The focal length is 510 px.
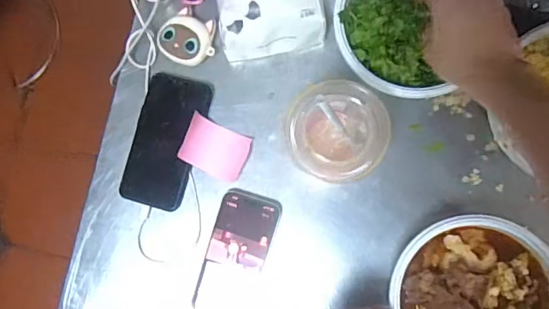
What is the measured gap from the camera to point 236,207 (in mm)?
589

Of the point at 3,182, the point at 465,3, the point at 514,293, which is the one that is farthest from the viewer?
the point at 3,182

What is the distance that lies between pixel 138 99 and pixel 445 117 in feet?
1.206

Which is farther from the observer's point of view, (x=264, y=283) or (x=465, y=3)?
(x=264, y=283)

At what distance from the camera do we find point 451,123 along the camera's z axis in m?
0.594

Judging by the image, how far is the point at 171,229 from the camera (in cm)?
59.6

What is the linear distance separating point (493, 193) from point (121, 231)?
0.433m

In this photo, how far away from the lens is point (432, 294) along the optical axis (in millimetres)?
514

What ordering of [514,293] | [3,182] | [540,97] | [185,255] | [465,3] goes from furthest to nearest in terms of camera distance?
[3,182]
[185,255]
[514,293]
[465,3]
[540,97]

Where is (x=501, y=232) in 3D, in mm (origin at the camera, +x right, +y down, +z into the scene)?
(232, 80, 532)

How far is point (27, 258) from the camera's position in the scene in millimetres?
1531

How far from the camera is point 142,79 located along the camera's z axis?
621mm

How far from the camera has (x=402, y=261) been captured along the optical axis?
53.5 centimetres

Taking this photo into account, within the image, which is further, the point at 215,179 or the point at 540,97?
the point at 215,179

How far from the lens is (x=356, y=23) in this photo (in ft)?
1.861

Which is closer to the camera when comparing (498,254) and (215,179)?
(498,254)

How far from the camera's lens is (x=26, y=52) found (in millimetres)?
1519

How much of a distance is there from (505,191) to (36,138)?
4.551 ft

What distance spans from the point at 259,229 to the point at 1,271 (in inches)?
48.51

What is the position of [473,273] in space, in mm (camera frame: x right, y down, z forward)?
(195, 117, 508)

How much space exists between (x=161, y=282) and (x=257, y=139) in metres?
0.205

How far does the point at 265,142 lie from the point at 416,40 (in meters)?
0.205

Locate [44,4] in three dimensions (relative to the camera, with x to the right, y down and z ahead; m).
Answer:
(-0.707, -0.461, 1.514)
